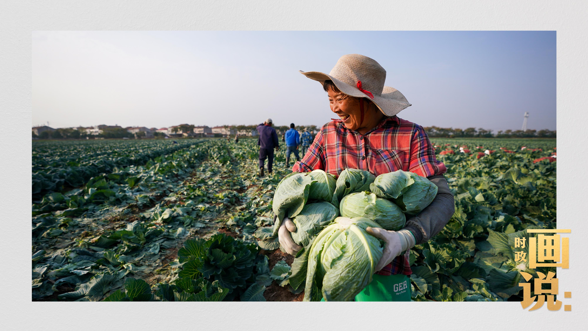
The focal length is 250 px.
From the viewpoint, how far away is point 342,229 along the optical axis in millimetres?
1280

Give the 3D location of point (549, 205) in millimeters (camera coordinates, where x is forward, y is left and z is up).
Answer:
(4867, -4935, -773)

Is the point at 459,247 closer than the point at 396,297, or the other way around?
the point at 396,297

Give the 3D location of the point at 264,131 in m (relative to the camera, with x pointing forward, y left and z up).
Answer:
(9.39, 1.10, 1.28)

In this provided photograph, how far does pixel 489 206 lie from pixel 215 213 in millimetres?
5943

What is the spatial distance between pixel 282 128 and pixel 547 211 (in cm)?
4319

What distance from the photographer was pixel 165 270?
358cm

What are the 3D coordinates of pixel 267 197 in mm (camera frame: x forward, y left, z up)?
(6855, 721, -877)

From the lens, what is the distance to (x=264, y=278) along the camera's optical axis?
327cm

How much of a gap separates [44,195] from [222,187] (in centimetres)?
497

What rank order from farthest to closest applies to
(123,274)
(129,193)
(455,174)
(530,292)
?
(455,174) > (129,193) > (123,274) > (530,292)

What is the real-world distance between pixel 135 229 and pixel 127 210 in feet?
6.36

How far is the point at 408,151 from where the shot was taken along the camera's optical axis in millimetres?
1695

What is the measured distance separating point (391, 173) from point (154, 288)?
128 inches

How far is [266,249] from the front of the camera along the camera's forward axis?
12.4 feet

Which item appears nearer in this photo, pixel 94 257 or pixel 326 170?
pixel 326 170

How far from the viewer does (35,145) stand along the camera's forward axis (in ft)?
96.7

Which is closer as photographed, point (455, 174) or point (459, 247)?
point (459, 247)

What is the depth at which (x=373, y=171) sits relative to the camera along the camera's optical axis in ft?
5.85

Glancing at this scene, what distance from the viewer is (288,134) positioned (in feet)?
36.8

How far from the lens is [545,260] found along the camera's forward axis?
2.35m

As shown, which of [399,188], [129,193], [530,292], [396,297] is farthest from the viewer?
[129,193]

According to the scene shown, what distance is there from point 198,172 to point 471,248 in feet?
36.3
